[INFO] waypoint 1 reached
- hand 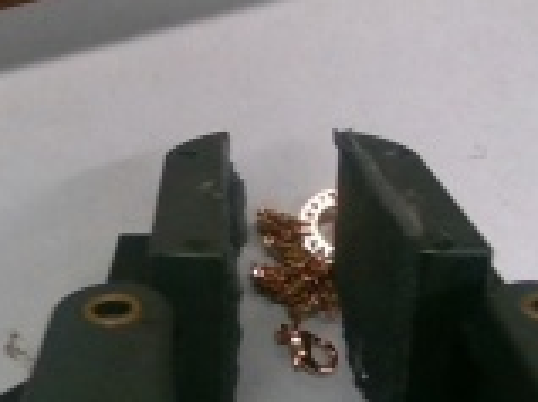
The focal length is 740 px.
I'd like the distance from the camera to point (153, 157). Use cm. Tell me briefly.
Roughly 11.8cm from the viewpoint.

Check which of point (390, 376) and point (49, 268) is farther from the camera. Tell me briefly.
It would be point (49, 268).

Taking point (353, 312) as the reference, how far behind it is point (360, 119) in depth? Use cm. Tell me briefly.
It's 3.3cm deeper.

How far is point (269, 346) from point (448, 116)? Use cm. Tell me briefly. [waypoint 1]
The distance is about 5.5cm.

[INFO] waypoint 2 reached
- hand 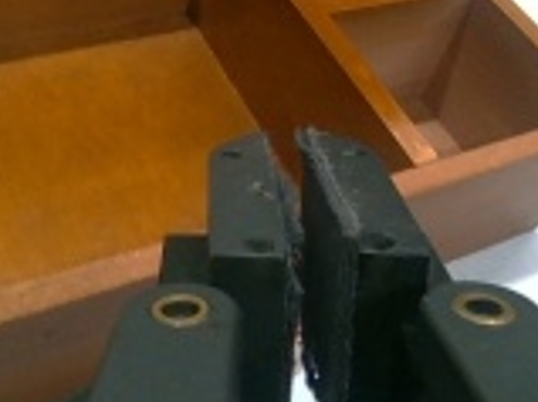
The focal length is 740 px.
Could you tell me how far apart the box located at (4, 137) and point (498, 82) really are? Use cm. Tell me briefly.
Roughly 15.1cm in a straight line.

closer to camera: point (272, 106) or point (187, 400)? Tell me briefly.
Point (187, 400) sits closer.

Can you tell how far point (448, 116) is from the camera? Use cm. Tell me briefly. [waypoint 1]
That's 13.3cm.

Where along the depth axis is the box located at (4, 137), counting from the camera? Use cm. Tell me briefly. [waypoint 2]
I'd say 21.4cm.

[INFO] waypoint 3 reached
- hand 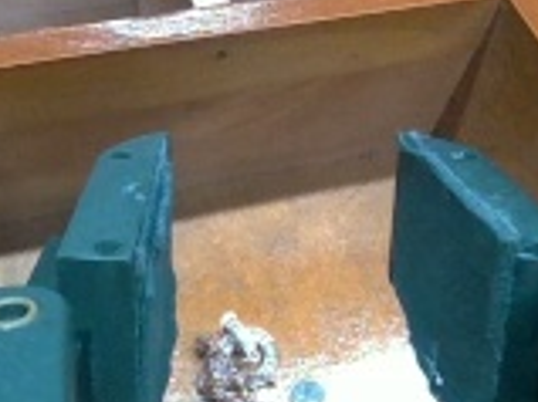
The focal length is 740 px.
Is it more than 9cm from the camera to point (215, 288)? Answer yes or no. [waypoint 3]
yes

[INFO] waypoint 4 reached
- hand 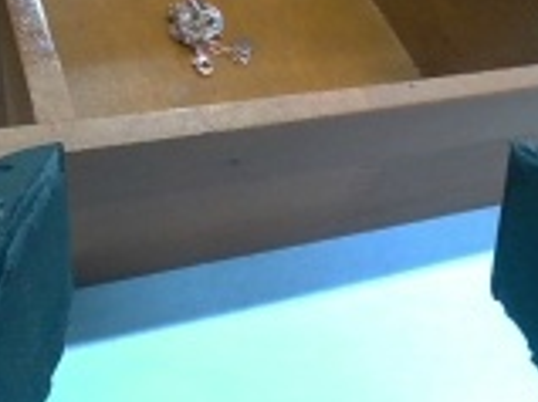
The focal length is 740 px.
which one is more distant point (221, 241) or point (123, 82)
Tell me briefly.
That's point (123, 82).

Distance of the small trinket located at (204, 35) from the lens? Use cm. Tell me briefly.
21.6cm, roughly.

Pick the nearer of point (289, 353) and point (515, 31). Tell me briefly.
It looks like point (289, 353) is nearer.

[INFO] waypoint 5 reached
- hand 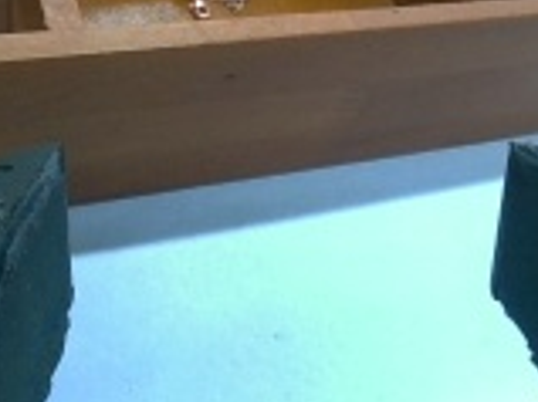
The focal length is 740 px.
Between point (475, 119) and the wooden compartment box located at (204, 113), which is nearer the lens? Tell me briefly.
Going with the wooden compartment box located at (204, 113).

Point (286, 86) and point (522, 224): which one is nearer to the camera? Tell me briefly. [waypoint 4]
Point (522, 224) is closest.

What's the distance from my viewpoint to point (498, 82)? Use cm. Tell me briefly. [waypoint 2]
That's 22.9cm.

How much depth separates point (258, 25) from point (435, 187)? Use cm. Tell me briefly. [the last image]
by 5.7cm

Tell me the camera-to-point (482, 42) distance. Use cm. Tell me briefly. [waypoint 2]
Looks like 23.1cm.

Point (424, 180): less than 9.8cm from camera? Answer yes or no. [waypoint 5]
no

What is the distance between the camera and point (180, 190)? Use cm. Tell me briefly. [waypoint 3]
The depth is 17.0cm.

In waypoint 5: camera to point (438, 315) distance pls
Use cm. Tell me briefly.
About 18.2cm from the camera.

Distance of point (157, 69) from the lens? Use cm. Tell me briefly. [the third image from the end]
That's 13.5cm.

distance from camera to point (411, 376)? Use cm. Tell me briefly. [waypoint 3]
15.6cm or so.

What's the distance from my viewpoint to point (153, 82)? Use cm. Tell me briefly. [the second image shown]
24.0cm from the camera.

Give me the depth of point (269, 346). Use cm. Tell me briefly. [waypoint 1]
Point (269, 346) sits about 10.6cm away.

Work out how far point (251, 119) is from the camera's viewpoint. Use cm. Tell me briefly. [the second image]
I'd estimate 23.9cm.

